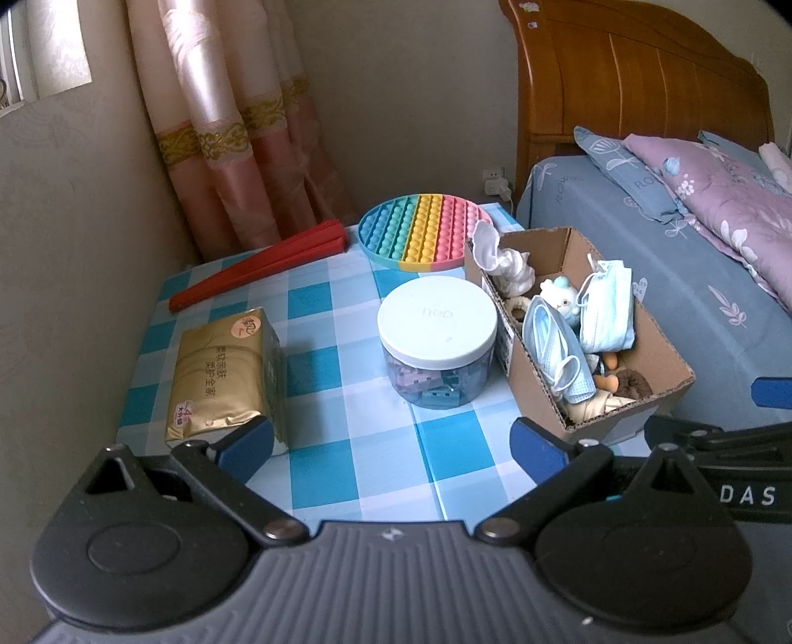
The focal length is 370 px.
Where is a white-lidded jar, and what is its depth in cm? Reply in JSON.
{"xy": [438, 342], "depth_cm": 26.1}
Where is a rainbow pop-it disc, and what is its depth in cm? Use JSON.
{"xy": [421, 231], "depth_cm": 48.6}
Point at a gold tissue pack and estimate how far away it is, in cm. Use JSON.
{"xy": [223, 377], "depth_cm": 26.8}
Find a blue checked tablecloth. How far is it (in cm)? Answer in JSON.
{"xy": [347, 476], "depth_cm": 26.4}
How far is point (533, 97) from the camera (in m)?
0.85
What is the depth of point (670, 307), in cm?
56.6
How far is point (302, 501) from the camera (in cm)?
25.1
